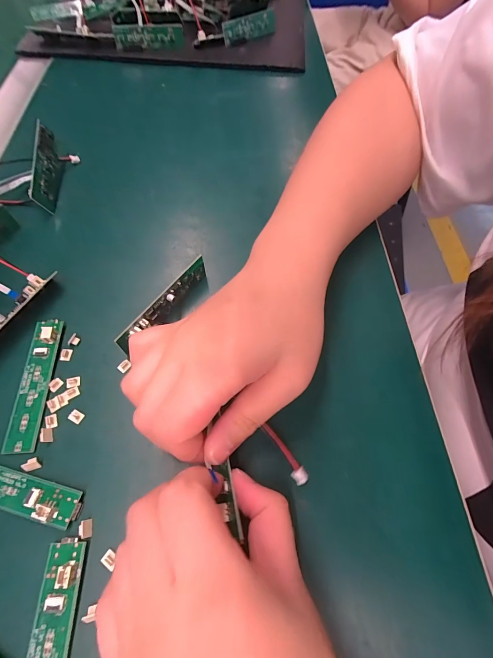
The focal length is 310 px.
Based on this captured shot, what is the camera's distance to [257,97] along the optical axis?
0.358m

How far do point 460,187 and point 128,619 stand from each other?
1.048 ft

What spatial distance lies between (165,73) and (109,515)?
46.0 cm

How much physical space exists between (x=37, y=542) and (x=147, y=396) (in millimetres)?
95

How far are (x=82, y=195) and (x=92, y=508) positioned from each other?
0.255 meters

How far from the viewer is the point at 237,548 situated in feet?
0.355

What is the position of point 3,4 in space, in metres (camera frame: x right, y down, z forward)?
(-0.705, -0.938, 0.890)

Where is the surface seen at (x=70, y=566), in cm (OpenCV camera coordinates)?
(-8.3, 11.2, 14.4)

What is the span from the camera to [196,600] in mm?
95

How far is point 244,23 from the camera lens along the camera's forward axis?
0.392m

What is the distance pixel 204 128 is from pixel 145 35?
0.561ft

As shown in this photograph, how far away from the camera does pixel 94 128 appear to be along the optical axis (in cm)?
31.9

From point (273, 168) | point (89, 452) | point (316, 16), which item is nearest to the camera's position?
point (89, 452)

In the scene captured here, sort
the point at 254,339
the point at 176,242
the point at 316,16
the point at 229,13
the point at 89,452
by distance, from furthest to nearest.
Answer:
the point at 316,16 > the point at 229,13 > the point at 176,242 > the point at 89,452 > the point at 254,339

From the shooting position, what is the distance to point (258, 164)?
307 mm

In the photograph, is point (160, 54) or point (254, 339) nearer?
point (254, 339)

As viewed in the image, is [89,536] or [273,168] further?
[273,168]

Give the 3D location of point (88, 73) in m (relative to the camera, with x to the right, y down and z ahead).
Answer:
(-0.188, -0.303, 0.365)

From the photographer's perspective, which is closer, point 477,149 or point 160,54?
point 477,149

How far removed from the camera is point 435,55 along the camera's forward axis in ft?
0.665

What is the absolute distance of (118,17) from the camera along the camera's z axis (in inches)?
16.11

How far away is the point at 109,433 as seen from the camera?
181 mm

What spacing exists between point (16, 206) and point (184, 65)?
10.95 inches
